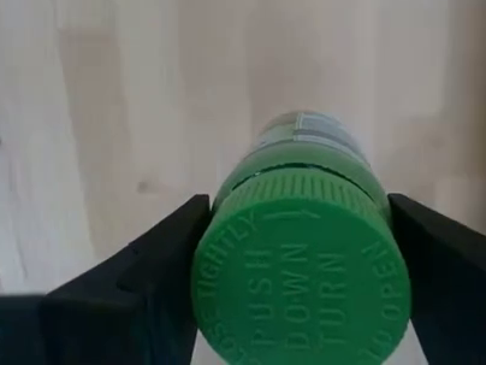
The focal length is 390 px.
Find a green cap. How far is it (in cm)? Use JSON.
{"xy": [297, 269], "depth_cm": 7.5}
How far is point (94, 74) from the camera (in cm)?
29.1
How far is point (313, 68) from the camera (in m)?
0.281
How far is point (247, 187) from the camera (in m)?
0.083
